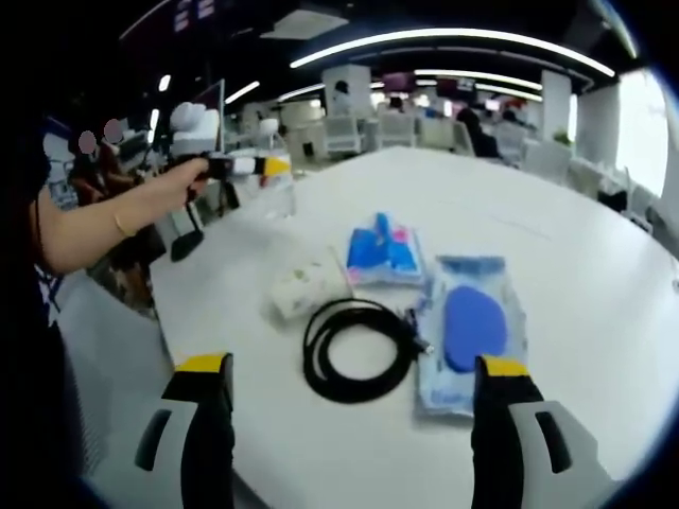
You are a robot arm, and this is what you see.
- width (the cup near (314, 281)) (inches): 2.1
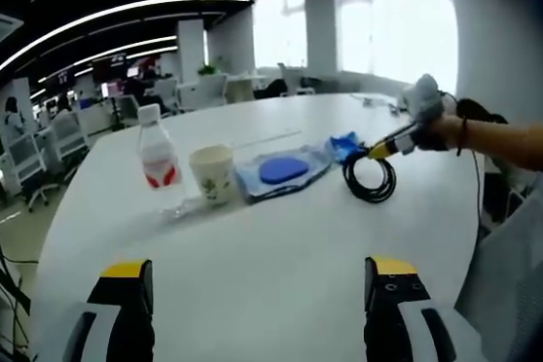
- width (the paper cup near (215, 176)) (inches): 2.3
